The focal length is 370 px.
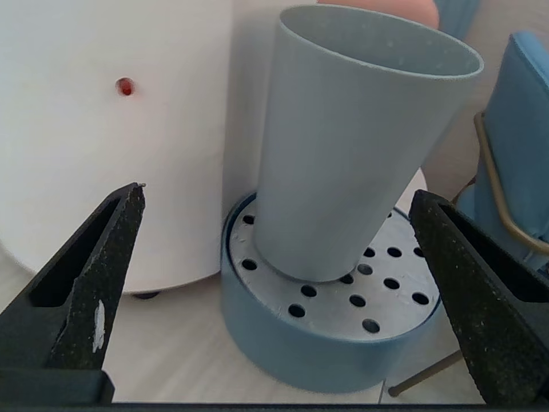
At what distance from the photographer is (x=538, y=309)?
0.081 m

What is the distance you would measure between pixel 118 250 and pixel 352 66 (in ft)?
0.306

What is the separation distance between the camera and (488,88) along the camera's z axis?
1049mm

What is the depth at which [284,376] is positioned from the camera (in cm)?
20.2

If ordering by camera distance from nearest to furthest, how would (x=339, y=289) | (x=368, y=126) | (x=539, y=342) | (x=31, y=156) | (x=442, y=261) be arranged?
(x=539, y=342) → (x=442, y=261) → (x=368, y=126) → (x=31, y=156) → (x=339, y=289)

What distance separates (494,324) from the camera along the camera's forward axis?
0.086m

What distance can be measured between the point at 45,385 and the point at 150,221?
136mm

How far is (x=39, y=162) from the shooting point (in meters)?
0.167

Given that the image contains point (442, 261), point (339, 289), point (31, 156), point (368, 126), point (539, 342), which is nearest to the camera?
point (539, 342)

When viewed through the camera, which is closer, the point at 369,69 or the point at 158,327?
the point at 369,69

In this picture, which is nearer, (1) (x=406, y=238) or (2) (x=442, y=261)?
(2) (x=442, y=261)

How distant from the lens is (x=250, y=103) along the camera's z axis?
0.187m

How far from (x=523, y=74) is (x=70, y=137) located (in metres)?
0.746

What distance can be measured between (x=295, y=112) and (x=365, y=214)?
0.194ft

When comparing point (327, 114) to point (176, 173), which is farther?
point (176, 173)

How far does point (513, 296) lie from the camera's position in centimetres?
8.5

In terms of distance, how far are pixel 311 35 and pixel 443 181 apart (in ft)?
3.846

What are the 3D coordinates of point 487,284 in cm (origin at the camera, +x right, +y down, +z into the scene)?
(4.9, 1.8, 9.0)

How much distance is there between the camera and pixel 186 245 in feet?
0.684

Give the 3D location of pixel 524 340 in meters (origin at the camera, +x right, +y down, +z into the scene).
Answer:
(0.049, 0.027, 0.077)

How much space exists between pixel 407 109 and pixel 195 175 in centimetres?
10.2

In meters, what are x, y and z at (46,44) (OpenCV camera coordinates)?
(-0.086, -0.061, 0.134)

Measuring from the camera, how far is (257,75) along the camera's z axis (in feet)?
0.595
